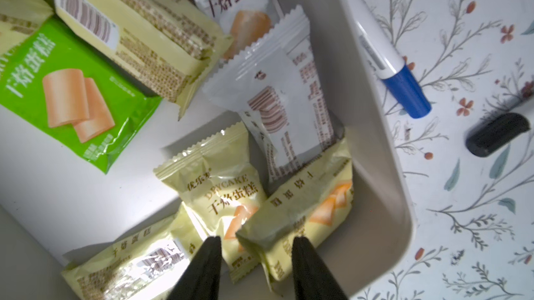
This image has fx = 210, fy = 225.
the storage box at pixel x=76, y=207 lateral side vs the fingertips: left
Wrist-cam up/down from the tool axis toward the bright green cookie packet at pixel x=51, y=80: up
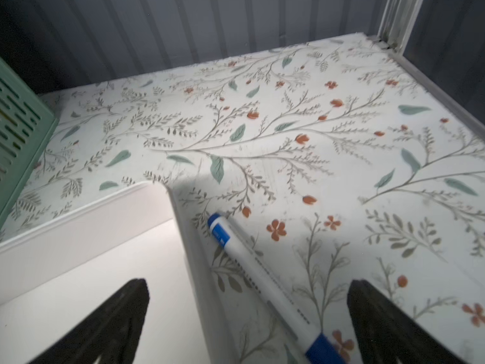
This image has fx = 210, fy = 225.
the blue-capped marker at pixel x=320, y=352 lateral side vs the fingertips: right
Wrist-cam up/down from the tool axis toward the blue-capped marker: down
